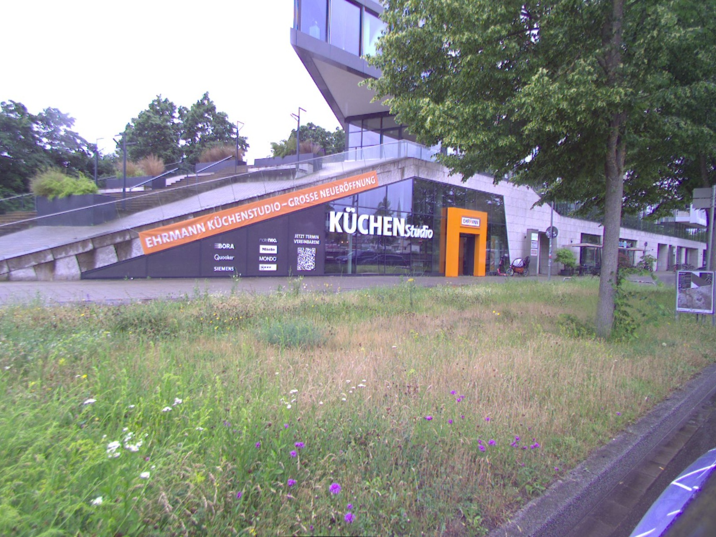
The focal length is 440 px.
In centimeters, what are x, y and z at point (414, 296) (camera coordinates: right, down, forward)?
(146, 70, 1185)

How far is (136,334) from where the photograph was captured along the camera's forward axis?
18.1 feet

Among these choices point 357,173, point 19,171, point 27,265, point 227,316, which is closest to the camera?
point 227,316

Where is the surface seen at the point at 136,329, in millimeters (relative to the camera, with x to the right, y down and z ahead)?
(-2947, 779, 5741)

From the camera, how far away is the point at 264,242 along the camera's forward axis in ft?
61.3

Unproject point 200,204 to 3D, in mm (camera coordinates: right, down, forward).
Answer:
(-6317, -2447, 17373)

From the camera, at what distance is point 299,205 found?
19.7 metres

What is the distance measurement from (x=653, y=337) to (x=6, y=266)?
16381mm

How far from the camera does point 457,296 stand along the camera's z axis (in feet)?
38.8

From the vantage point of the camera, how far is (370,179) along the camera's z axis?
2244 cm

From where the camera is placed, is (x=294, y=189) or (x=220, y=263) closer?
(x=220, y=263)

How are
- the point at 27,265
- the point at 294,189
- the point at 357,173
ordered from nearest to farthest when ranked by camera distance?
the point at 27,265 < the point at 294,189 < the point at 357,173

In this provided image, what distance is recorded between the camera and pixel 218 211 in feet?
56.6

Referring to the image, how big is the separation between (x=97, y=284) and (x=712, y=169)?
19.9m

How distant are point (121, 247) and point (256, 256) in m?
5.28

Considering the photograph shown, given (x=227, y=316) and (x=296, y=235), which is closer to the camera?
(x=227, y=316)

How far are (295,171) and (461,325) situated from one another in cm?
1594

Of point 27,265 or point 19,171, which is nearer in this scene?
point 27,265

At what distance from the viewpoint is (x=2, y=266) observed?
42.0 feet

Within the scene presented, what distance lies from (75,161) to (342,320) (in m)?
46.0

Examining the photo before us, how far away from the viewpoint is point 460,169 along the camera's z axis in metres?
10.1

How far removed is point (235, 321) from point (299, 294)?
3187 mm

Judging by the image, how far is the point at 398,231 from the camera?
24061 mm
